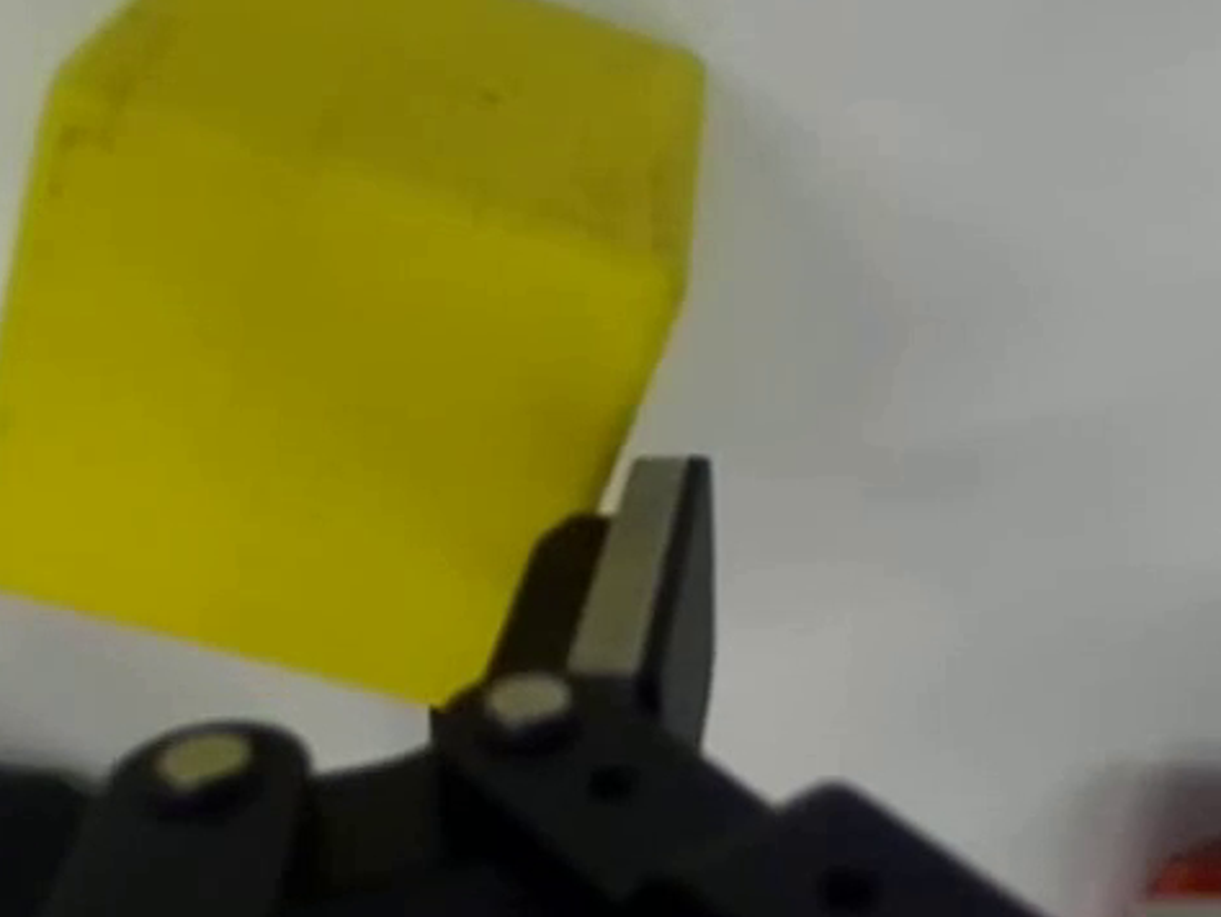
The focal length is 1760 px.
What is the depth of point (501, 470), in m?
0.145
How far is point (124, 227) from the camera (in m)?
0.133
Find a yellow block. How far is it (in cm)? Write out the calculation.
Position in the image: (349, 258)
Opposite edges: (20, 217), (645, 384)
Span in pixels = √((645 − 20)² + (384 − 217)²) = 647 px
Physical span ≈ 4.9 cm
Distance = focal length × physical span ÷ span in pixels = 1760 × 4.9 ÷ 647 = 13.3 cm
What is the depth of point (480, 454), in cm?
14.4
